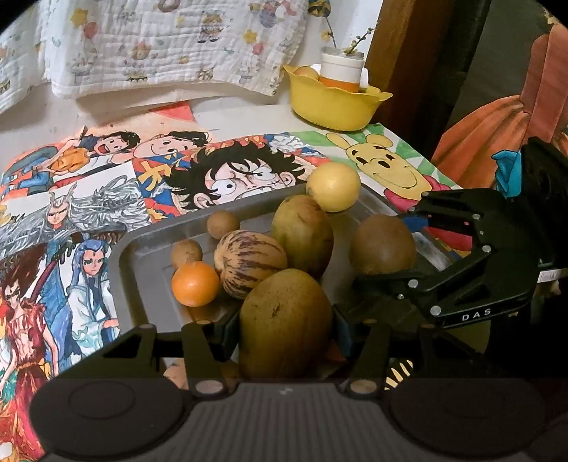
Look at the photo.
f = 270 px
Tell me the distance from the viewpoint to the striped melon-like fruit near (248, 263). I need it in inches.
Somewhere near 6.6 in.
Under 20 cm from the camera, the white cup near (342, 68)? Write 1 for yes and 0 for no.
0
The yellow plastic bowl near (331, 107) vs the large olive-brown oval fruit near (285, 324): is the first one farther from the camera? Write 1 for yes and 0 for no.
1
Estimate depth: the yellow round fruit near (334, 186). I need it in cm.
The camera is 26.0 cm from the yellow round fruit near (334, 186).
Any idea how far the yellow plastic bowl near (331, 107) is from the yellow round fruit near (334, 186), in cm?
24.0 cm
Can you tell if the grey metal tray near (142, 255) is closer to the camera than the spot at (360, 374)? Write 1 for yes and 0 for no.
0
